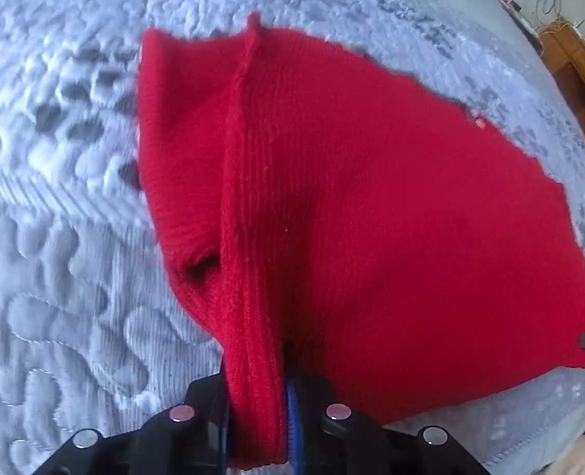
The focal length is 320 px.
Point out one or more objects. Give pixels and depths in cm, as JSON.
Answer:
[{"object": "white quilted bedspread", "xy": [0, 230], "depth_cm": 9.9}, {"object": "red knitted garment", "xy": [362, 209], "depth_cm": 17.0}]

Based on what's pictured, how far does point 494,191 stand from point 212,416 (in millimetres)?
285

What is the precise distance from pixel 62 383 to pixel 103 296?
4.2cm

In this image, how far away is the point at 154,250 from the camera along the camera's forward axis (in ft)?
0.424

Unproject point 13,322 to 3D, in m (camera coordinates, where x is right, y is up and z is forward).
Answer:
(-0.114, -0.032, 0.089)

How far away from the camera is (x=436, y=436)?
0.066m

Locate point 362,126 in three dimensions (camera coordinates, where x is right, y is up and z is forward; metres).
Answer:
(0.047, 0.074, 0.200)

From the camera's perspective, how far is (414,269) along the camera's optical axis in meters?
0.170

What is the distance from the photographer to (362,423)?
0.239 feet

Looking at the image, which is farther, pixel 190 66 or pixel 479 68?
pixel 479 68

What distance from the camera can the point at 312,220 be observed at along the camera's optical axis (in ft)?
0.501

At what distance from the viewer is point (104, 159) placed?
5.24 inches

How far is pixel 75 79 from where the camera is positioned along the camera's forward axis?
0.467ft

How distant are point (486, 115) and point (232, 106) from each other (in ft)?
1.191

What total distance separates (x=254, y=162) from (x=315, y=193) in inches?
1.38

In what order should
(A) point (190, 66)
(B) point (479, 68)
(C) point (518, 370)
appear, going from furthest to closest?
(B) point (479, 68), (C) point (518, 370), (A) point (190, 66)

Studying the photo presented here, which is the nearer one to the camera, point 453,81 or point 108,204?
point 108,204

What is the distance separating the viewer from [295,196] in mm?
150
